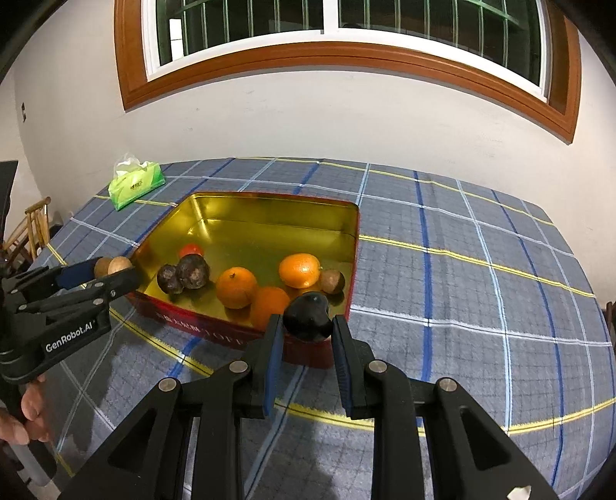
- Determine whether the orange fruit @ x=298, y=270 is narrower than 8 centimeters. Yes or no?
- yes
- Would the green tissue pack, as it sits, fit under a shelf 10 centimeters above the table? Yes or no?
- yes
